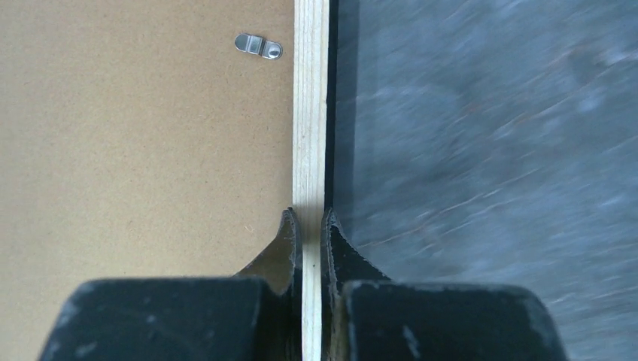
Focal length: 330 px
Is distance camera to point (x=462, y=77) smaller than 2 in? No.
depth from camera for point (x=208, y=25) About 6.5 in.
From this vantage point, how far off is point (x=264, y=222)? About 6.8 in.
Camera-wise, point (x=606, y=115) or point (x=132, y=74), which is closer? Point (x=606, y=115).
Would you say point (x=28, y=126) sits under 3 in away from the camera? No.
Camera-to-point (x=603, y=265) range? About 5.5 in.
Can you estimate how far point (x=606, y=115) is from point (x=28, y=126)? About 11.4 in.
